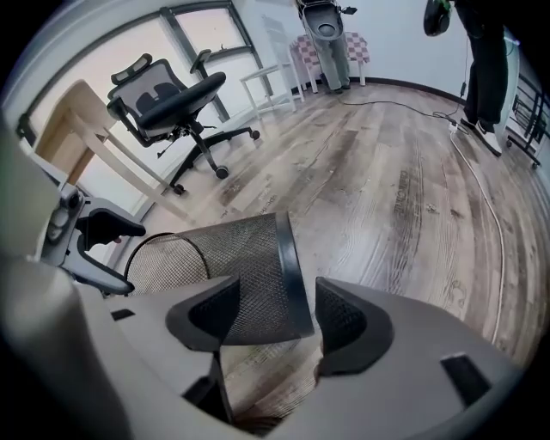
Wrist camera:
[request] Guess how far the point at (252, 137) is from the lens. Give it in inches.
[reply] 31.4 in
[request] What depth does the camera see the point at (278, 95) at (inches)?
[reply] 54.0 in
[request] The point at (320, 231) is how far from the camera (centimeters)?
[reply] 31.7 cm
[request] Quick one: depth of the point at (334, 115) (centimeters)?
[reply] 68.4 cm
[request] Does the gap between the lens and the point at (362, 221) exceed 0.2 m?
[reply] yes
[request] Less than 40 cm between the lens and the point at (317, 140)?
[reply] no
